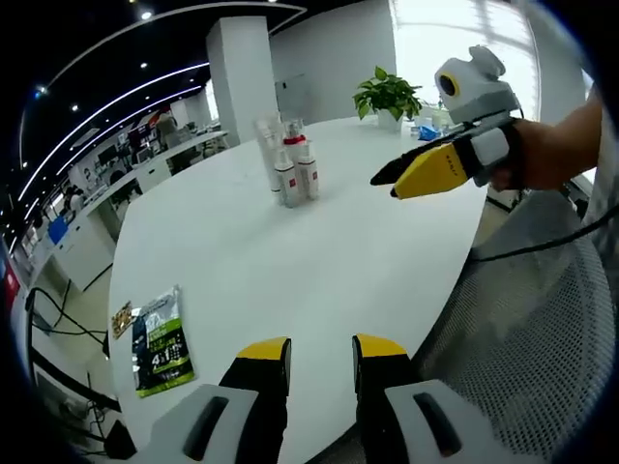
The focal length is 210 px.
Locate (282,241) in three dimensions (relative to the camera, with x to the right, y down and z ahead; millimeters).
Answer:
(-58, -6, 326)

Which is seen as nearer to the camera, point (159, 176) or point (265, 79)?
point (159, 176)

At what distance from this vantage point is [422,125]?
2.593 ft

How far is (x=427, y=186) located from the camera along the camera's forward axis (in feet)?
0.347

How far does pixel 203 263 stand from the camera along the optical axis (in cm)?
30.4

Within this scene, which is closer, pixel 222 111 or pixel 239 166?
pixel 239 166

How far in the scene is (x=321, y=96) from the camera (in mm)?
2472

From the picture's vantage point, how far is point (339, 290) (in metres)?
0.245

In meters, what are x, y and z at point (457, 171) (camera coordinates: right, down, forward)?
(0.085, -0.045, 0.097)

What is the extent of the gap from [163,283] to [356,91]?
2.899m

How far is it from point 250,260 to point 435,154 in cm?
27.8

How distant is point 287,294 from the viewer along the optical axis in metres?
0.248

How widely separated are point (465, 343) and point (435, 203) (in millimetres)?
298

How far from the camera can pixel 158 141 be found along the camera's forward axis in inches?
98.56

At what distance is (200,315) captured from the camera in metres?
0.229

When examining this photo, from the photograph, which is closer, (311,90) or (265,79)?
(265,79)

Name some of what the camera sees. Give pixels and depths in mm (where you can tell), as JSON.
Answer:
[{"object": "green packet", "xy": [160, 338], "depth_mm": 196}, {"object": "mesh chair", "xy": [522, 329]}, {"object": "potted plant", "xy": [387, 95], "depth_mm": 790}, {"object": "white table", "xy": [290, 261], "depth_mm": 290}]

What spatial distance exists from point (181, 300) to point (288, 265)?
0.178 metres
